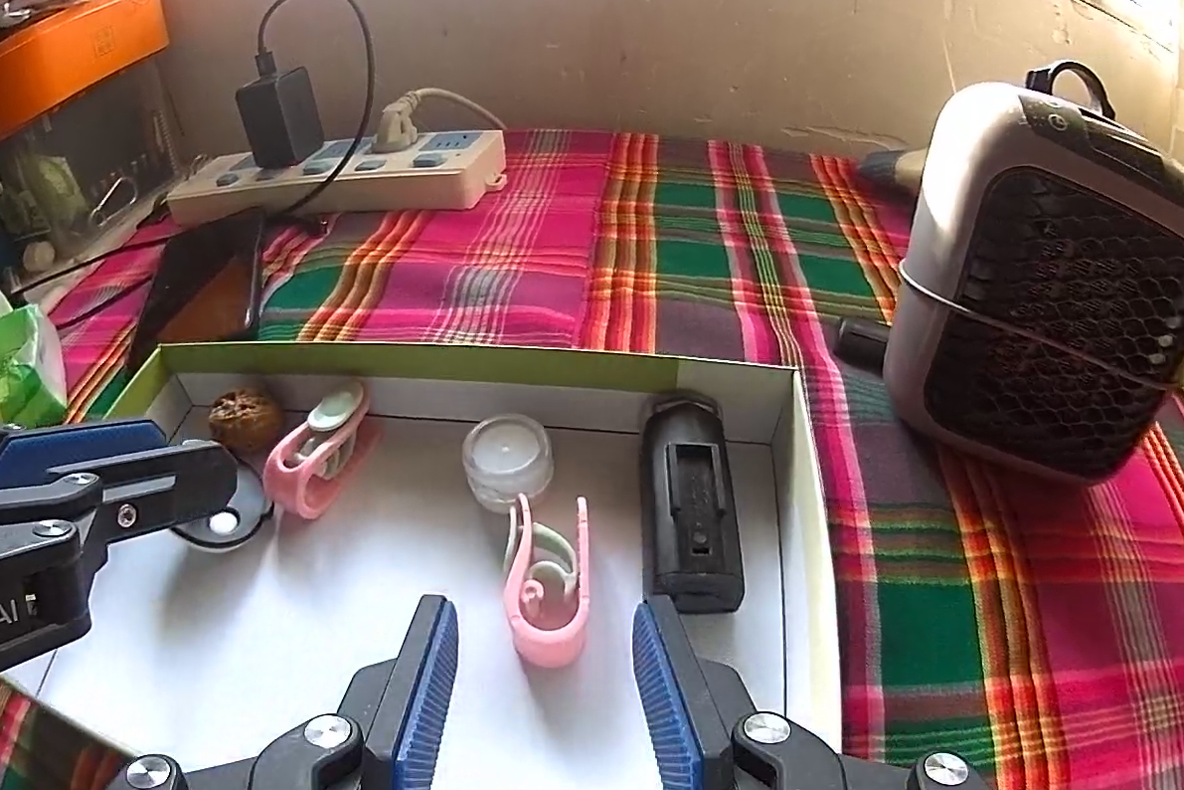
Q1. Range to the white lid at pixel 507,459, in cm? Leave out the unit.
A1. 18.1

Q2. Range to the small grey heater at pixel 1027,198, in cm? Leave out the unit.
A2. 11.9

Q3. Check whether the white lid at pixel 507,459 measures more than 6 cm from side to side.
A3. No

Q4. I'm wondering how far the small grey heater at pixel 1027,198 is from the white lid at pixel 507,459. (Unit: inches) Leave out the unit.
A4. 6.9

